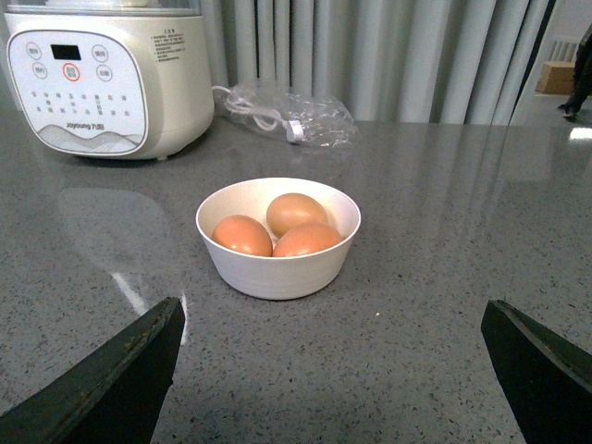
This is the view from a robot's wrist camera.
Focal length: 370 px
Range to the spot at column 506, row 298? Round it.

10 inches.

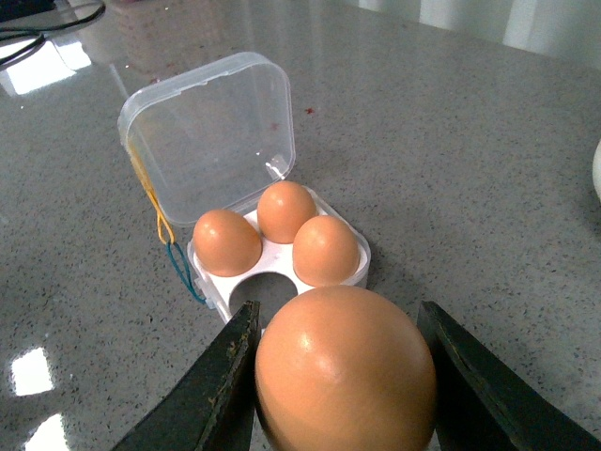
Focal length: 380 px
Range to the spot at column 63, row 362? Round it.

10 inches.

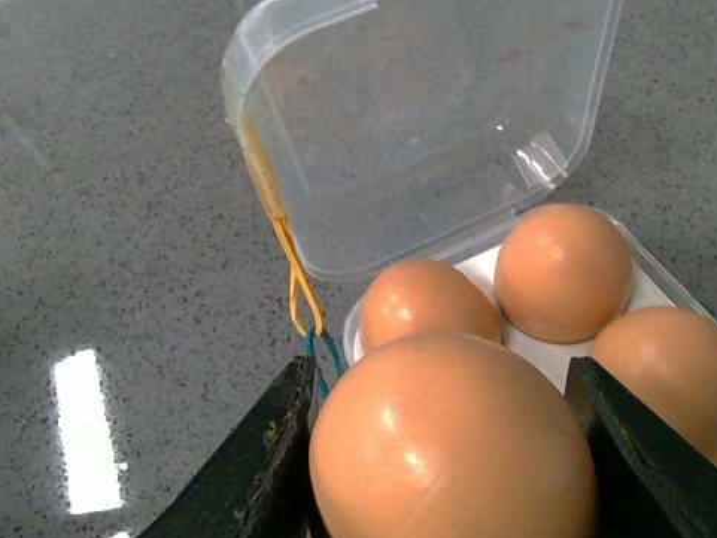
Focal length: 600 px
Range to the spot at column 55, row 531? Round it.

8 inches.

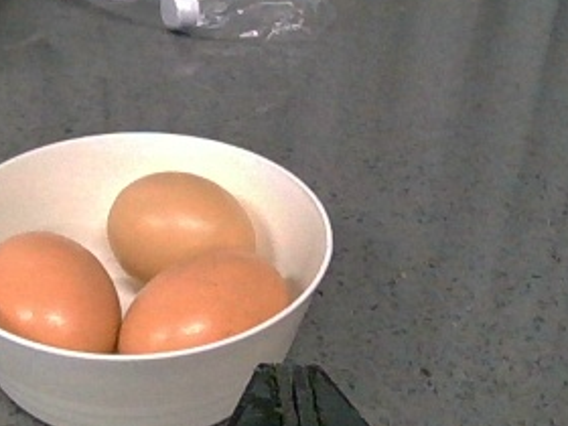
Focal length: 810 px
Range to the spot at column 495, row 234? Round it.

13 inches.

